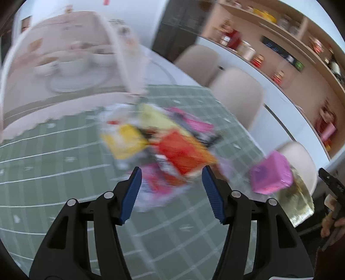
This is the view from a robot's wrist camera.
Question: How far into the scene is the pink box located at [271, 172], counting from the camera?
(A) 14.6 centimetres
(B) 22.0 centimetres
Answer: (B)

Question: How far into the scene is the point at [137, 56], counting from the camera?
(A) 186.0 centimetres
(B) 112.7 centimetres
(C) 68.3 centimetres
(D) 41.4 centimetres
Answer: (D)

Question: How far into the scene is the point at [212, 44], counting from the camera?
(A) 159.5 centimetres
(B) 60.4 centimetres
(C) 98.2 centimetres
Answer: (C)

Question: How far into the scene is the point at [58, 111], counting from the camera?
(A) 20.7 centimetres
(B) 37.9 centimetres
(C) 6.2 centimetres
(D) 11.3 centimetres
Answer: (A)

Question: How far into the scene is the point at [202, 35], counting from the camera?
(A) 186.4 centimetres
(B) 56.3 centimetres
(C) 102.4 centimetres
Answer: (C)

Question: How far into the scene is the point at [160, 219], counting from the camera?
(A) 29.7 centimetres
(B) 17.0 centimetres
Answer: (B)

